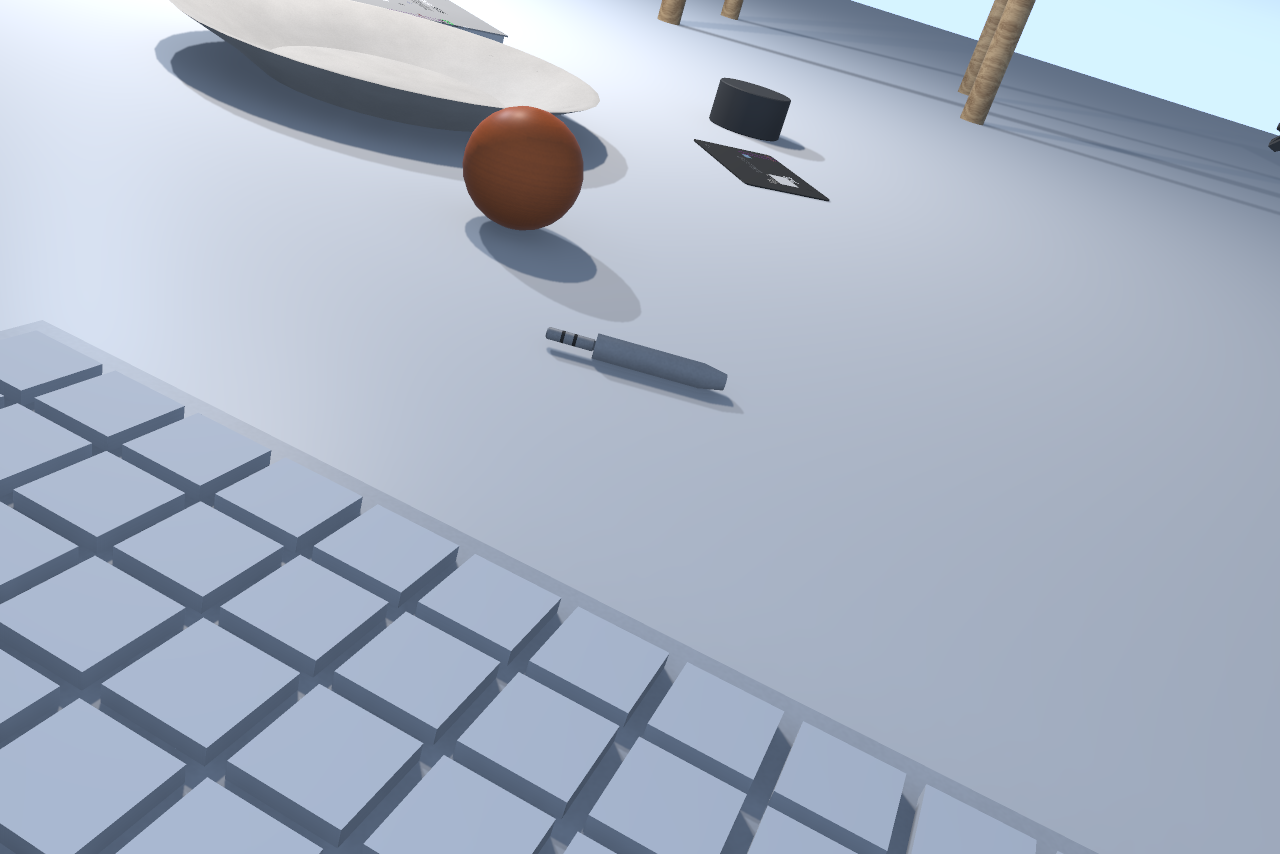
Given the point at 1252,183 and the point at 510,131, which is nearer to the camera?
the point at 510,131

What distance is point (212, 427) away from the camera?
6.79 inches

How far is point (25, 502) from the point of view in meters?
0.145

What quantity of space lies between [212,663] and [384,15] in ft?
1.725

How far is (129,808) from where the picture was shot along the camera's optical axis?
0.107 metres

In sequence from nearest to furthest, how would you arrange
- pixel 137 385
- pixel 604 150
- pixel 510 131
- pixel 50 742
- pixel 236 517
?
pixel 50 742 < pixel 236 517 < pixel 137 385 < pixel 510 131 < pixel 604 150

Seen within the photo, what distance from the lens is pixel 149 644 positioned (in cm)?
13.0

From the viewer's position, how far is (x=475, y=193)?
13.74 inches

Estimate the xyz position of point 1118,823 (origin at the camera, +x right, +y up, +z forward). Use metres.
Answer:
(0.082, -0.068, 0.173)

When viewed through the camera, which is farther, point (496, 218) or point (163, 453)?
point (496, 218)

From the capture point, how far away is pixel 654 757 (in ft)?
0.438

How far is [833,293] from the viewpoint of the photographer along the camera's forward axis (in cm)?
40.5

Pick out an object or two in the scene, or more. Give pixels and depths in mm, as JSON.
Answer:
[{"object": "cylinder", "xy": [749, 109], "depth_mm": 662}, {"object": "card", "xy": [760, 170], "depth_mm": 579}]

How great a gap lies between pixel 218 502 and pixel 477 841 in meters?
0.073

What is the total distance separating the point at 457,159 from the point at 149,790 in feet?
1.160

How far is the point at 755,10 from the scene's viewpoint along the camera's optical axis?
1.896 metres

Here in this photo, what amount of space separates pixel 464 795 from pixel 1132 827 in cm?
12.1

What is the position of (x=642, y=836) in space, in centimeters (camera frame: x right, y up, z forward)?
(0.0, -4.9, 12.2)
